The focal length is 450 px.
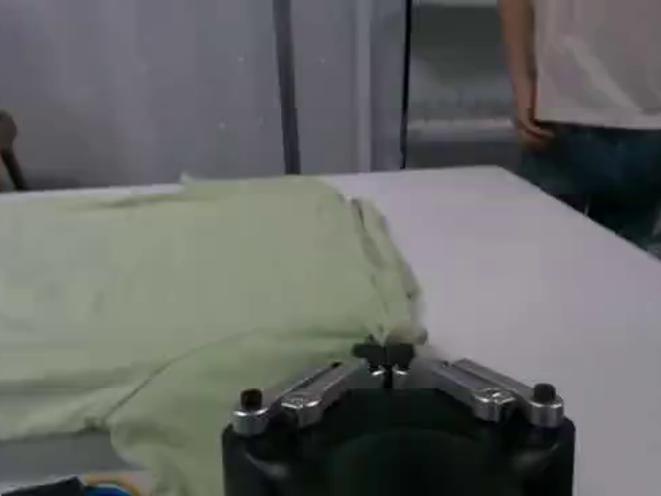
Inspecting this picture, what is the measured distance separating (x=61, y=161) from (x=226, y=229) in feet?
5.48

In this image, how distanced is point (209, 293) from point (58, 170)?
1803 millimetres

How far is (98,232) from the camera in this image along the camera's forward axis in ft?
1.72

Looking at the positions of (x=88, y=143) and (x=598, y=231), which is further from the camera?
(x=88, y=143)

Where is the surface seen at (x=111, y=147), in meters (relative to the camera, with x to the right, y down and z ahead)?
(-0.868, -0.398, 1.865)

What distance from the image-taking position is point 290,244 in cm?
47.9

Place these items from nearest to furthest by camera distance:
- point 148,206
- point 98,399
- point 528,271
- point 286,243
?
point 98,399, point 528,271, point 286,243, point 148,206

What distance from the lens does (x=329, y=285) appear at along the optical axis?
0.40 meters

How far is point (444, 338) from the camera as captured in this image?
12.80 inches

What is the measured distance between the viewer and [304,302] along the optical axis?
376mm

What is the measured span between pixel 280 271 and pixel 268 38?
158.9 centimetres

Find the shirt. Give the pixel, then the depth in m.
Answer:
(139, 283), 0.419 m

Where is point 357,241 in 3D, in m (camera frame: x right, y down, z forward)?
(0.030, -0.006, 0.479)

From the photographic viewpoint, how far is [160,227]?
0.53m

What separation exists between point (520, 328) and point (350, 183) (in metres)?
0.38

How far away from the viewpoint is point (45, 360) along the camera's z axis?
324 millimetres

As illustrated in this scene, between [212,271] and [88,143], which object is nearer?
[212,271]

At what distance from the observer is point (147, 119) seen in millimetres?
1838
